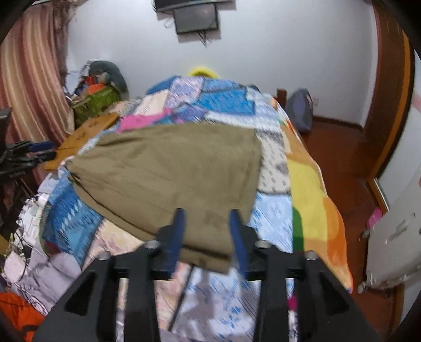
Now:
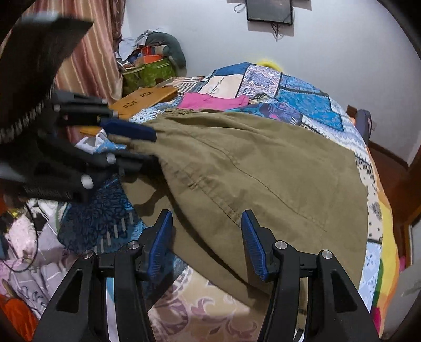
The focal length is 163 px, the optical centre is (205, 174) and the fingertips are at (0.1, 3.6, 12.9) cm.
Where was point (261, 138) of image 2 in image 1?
[159, 142]
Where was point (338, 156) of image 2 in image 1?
[235, 136]
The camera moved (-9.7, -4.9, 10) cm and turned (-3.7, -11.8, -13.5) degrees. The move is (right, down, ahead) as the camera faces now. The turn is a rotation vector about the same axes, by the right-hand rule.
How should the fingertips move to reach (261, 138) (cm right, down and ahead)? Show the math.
In image 1: (159, 142)
Lens distortion: too large to triangulate
Depth ≈ 19.8 cm
Right of the camera ≈ 7.3 cm
Down from the camera ≈ -4.7 cm
From the fingertips = (right, down, depth) − fingertips = (7.3, -4.7, 19.8) − (0.1, 3.6, 12.9) = (7.2, -8.3, 6.9) cm
Between the fingers? no
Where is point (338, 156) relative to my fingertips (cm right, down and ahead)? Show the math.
In image 1: (235, 136)
Lens distortion: too large to triangulate
Depth ≈ 22.0 cm
Right of the camera ≈ 24.0 cm
Down from the camera ≈ -3.4 cm
From the fingertips = (right, down, depth) − fingertips = (24.0, -3.4, 22.0) − (0.1, 3.6, 12.9) = (23.9, -7.0, 9.1) cm
Between the fingers? no
